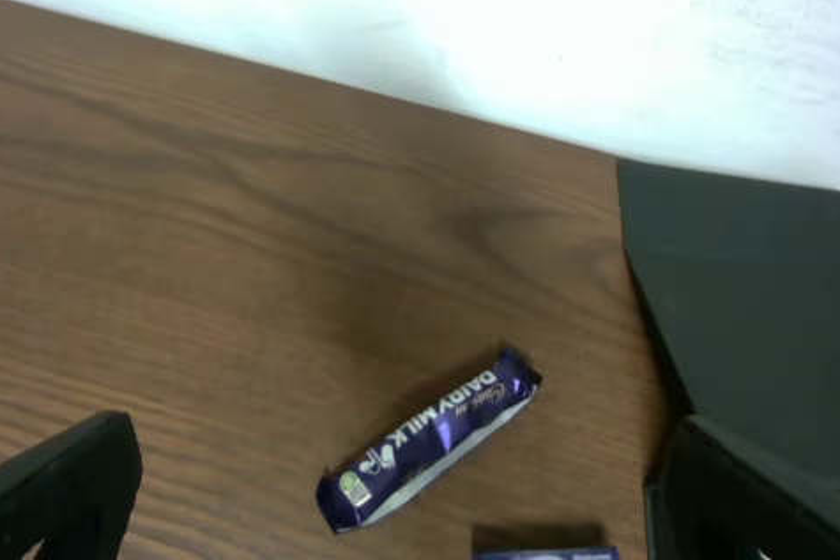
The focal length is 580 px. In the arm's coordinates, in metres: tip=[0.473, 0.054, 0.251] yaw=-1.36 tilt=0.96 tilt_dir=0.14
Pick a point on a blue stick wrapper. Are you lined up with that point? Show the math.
Blue stick wrapper: pixel (363, 491)
Going straight down, the gripper lands at: (347, 519)
Error right in the image ≈ 0.008 m
Error up in the image ≈ 0.013 m
Image right, in the arm's axes = (cos(yaw), sin(yaw)) = (cos(-1.36), sin(-1.36)) = (0.209, -0.978)
Image up, in the arm's axes = (-sin(yaw), cos(yaw)) = (0.978, 0.209)
Move = error right * image right + error up * image up = 0.008 * (0.209, -0.978) + 0.013 * (0.978, 0.209) = (0.014, -0.005) m
Goal = tip + move = (0.473, 0.054) + (0.014, -0.005) = (0.487, 0.049) m
Length of the move = sqrt(0.014^2 + (-0.005)^2) = 0.015 m
Lined up (within 0.02 m)? 0.015 < 0.02, so yes
